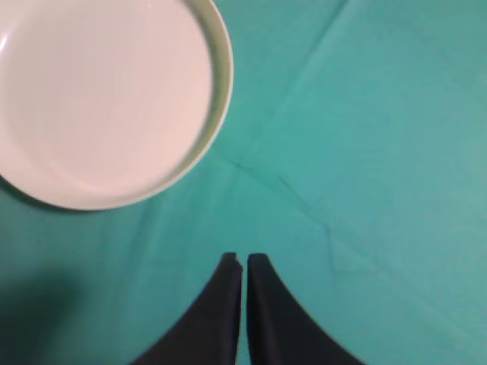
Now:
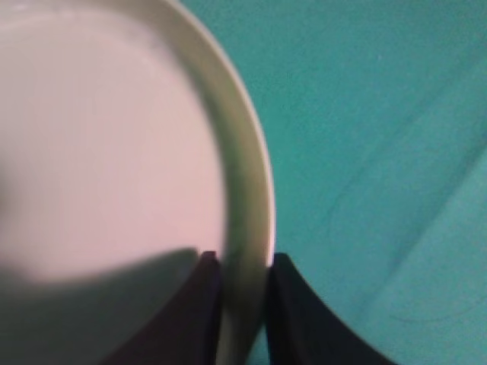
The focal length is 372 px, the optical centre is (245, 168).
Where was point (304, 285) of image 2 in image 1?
on the gripper
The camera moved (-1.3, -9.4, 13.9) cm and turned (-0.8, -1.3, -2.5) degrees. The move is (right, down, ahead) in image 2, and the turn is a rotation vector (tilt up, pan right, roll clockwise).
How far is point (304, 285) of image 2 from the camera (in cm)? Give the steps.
Same point in image 1: it moves with the camera, so can't triangulate
Depth ≈ 9.3 cm
